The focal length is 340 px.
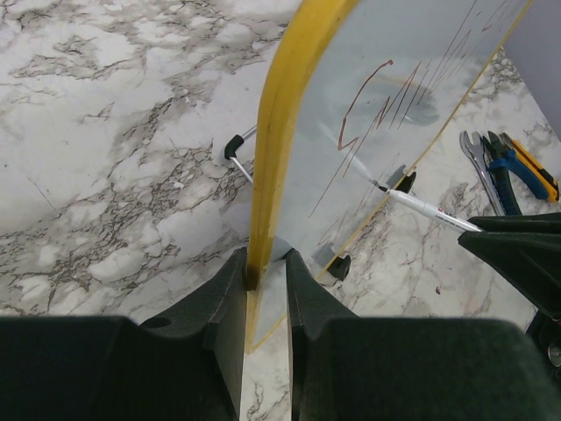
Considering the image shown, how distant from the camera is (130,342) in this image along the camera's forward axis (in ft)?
0.125

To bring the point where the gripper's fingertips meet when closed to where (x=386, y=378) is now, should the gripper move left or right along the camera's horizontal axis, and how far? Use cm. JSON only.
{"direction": "right", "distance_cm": 1.6}

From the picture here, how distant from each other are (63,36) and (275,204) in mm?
316

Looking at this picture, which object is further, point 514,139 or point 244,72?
point 514,139

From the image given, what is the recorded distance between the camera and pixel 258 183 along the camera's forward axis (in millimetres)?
86

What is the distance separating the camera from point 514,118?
574 mm

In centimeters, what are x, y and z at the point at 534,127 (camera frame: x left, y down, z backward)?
(-44.1, -15.3, -59.7)

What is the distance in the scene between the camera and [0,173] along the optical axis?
0.829 feet

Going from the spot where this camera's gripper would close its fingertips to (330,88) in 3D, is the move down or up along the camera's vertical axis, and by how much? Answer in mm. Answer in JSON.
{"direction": "up", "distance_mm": 47}

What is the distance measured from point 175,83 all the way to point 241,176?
0.359 ft

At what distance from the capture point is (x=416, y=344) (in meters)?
0.032

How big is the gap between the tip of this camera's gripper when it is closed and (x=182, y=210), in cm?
17.6

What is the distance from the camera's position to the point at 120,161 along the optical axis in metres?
0.291

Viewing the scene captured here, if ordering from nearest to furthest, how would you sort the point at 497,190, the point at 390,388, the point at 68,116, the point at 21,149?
the point at 390,388
the point at 21,149
the point at 68,116
the point at 497,190

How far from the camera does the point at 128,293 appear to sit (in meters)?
0.269

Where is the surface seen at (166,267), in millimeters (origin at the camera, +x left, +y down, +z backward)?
(97, 44, -286)

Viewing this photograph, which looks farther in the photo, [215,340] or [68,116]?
[68,116]

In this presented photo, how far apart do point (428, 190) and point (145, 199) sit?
0.341 meters

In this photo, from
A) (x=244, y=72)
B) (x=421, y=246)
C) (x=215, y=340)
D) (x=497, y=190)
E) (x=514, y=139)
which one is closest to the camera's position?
(x=215, y=340)

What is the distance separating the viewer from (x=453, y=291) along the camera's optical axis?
0.420 metres

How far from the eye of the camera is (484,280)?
0.449 meters

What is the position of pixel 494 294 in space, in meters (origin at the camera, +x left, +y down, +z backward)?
(-0.280, 0.106, -0.451)

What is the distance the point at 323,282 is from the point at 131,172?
0.206 meters

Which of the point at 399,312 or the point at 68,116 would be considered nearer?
the point at 68,116

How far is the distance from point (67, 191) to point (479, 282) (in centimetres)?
47.1

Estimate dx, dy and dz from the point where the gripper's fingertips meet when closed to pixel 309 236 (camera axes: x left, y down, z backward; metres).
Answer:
(-0.020, -0.008, -0.020)

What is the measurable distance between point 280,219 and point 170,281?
20.6 centimetres
